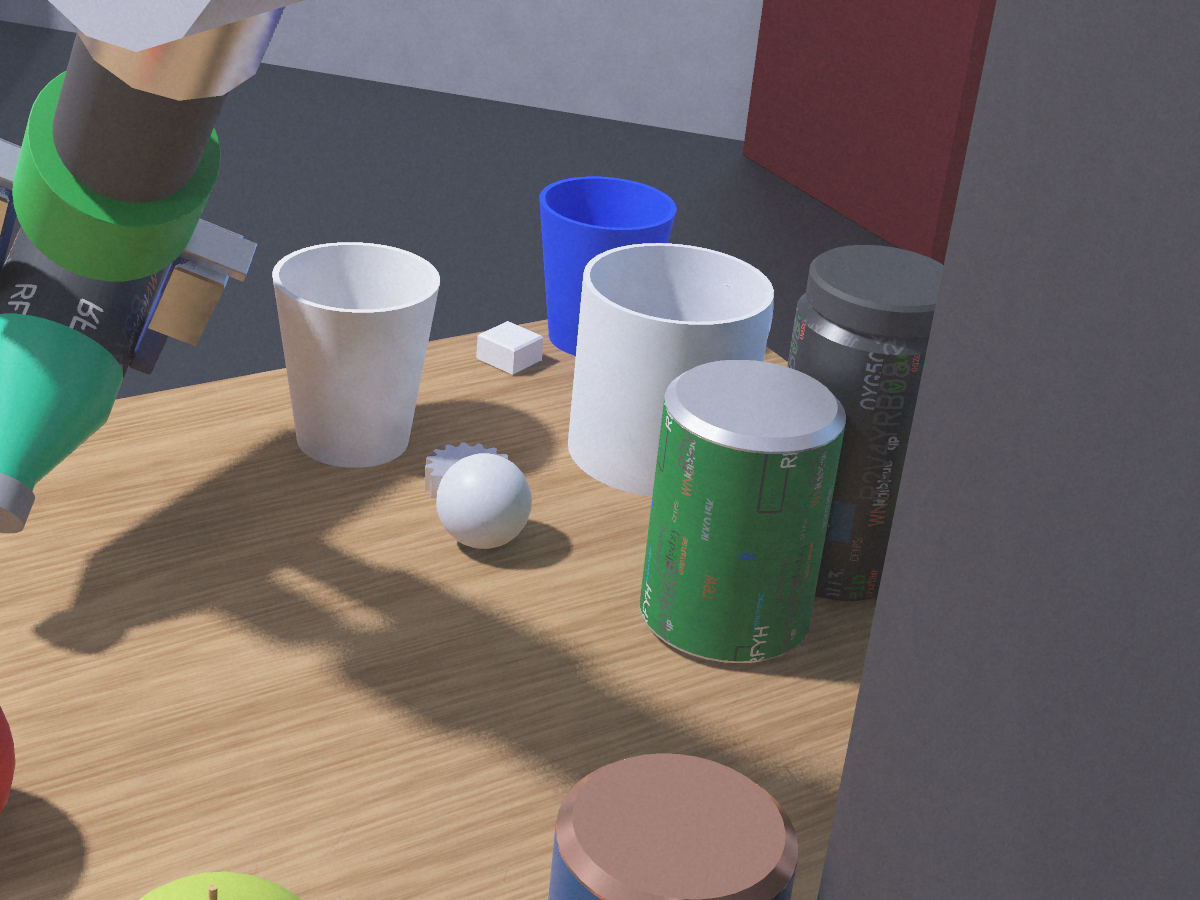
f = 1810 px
i need the depth for the block located at [509, 348]
A rough figure will do. Tell me briefly.
Answer:
Its depth is about 38 inches.
Depth estimate for the mug located at [654, 348], please. A rough figure will do. Tell me briefly.
Answer:
About 33 inches.
Compare the depth of point [618, 211] and the can located at [740, 510]. Which is farther? Tell me briefly.
Answer:
Point [618, 211] lies farther out.
